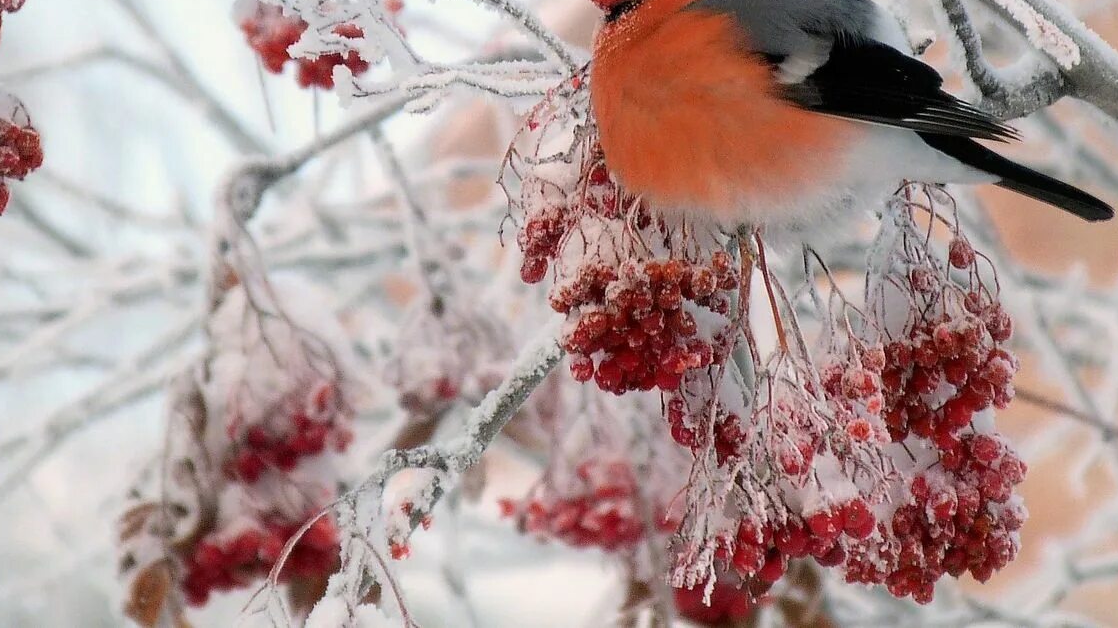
* **camera range gap the spot at <219, 510> over the spot at <799, 395>:** 21.1 cm
* **distance between the snow-covered berry cluster located at <780, 389> and the bullfinch located at <776, 95>:** 8.8 cm
* **estimated 3D distance, the spot at <551, 104> to the spot at <866, 38>:** 9.2 cm
* **straight-line distance the spot at <799, 395> to the spot at <219, 510>:** 28.0 cm
